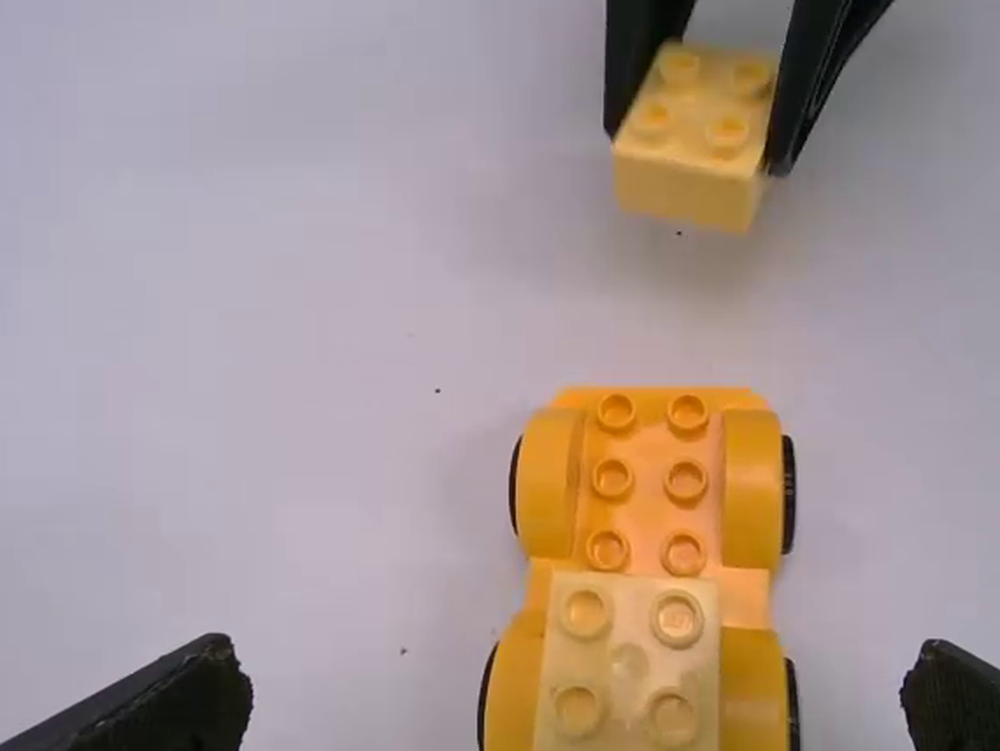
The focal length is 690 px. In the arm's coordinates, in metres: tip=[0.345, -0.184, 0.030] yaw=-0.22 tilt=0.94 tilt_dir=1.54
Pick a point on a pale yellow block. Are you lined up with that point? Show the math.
Pale yellow block: at (627, 718)
Going straight down, the gripper lands at: (610, 692)
Offset right in the picture ≈ 0.002 m
Offset up in the picture ≈ -0.004 m
Picture right, in the arm's axes = (cos(yaw), sin(yaw)) = (cos(-0.22), sin(-0.22)) = (0.976, -0.218)
Picture up, in the arm's axes = (-sin(yaw), cos(yaw)) = (0.218, 0.976)
Move = offset right × picture right + offset up × picture up = 0.002 × (0.976, -0.218) + (-0.004) × (0.218, 0.976) = (0.001, -0.004) m
Goal = tip + move = (0.345, -0.184) + (0.001, -0.004) = (0.346, -0.188) m
Distance to move = √(0.001² + (-0.004)²) = 0.004 m
Lined up (within 0.02 m)? 0.004 < 0.02, so yes
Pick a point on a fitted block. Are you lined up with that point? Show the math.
Fitted block: at (688, 144)
Going straight down, the gripper lands at: (610, 692)
Offset right in the picture ≈ 0.023 m
Offset up in the picture ≈ 0.108 m
Picture right, in the arm's axes = (cos(yaw), sin(yaw)) = (cos(-0.22), sin(-0.22)) = (0.976, -0.218)
Picture up, in the arm's axes = (-sin(yaw), cos(yaw)) = (0.218, 0.976)
Move = offset right × picture right + offset up × picture up = 0.023 × (0.976, -0.218) + 0.108 × (0.218, 0.976) = (0.046, 0.100) m
Goal = tip + move = (0.345, -0.184) + (0.046, 0.100) = (0.391, -0.084) m
Distance to move = √(0.046² + 0.100²) = 0.110 m
Lined up (within 0.02 m)? 0.110 ≥ 0.02, so no
